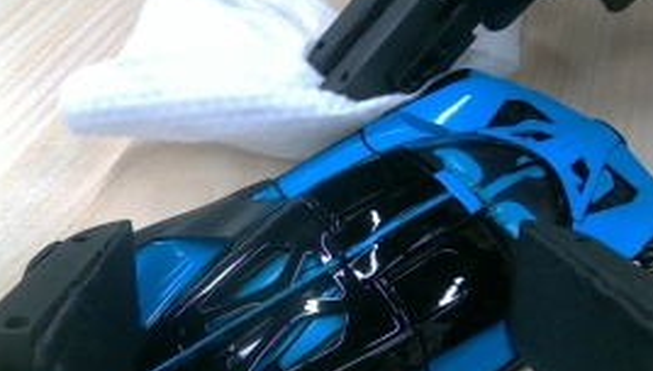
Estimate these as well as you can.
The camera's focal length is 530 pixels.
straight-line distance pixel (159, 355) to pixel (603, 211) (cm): 8.8
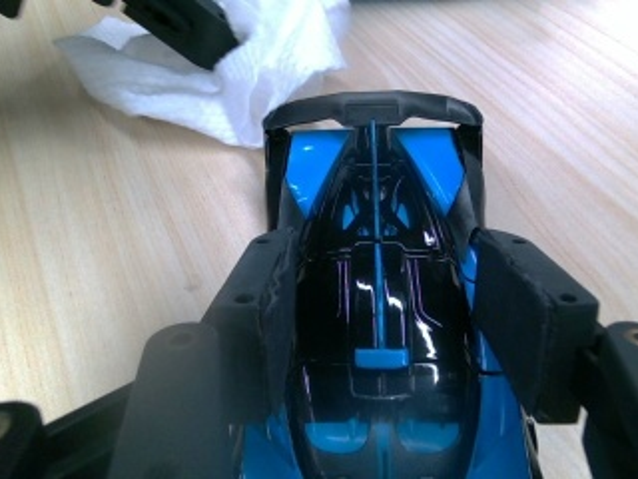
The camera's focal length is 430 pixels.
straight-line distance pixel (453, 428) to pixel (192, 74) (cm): 16.3
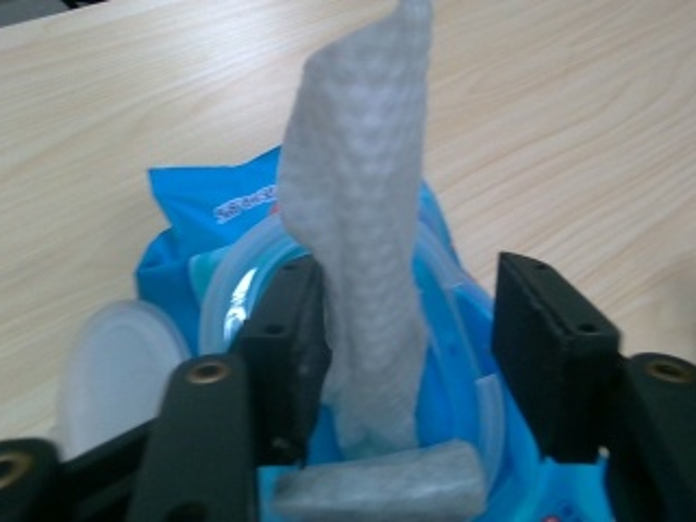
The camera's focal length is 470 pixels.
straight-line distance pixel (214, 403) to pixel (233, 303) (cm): 6.6
